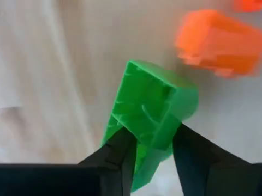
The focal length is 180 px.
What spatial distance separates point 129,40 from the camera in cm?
10.5

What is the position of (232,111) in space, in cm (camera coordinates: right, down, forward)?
(7.0, 0.9, 11.8)

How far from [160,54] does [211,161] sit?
68 millimetres

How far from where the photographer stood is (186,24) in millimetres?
97

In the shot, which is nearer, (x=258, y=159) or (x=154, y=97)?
(x=154, y=97)

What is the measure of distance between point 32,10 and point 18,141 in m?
0.095

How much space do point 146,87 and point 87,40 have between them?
46 millimetres

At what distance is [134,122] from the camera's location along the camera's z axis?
89 mm

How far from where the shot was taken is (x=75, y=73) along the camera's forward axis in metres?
0.115

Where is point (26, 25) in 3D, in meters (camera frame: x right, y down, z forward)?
(-0.061, -0.042, 0.106)

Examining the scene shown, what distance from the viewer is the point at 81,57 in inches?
4.36

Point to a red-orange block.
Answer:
(220,40)

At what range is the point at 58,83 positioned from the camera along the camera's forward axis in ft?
0.387

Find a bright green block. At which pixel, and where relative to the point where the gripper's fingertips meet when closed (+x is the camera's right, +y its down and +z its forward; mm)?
(148, 106), offset (-6, -16, -16)

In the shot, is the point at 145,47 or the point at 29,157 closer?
the point at 145,47

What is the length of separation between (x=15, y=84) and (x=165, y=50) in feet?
0.330

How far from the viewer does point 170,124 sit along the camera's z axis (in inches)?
3.30

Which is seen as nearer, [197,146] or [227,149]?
[197,146]

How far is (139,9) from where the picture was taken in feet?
0.324
